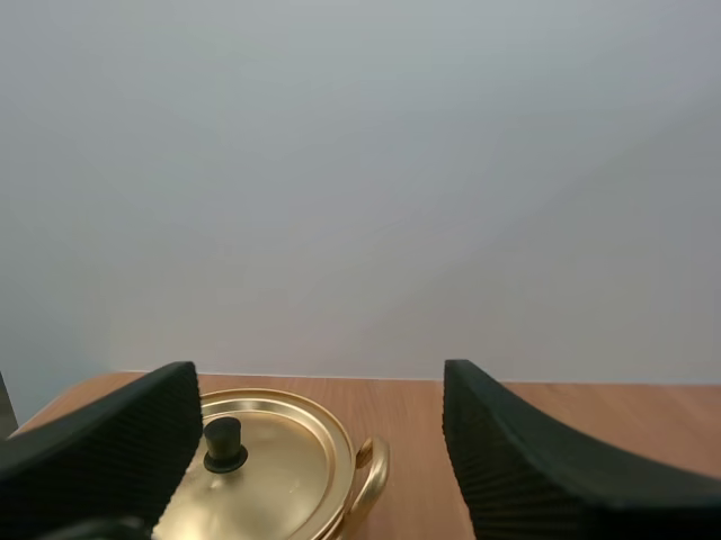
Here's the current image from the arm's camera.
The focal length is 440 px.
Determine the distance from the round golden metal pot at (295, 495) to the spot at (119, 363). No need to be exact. ~39 cm.
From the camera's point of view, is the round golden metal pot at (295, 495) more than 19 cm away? Yes.
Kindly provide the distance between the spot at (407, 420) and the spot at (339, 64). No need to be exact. ~35 cm.
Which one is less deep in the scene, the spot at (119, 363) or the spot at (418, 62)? The spot at (418, 62).
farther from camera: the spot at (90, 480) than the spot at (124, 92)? No.
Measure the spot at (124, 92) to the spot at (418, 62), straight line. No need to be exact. ~28 cm.
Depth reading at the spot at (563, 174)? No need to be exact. ~44 cm.
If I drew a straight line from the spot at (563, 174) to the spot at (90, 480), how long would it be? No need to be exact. ~46 cm.
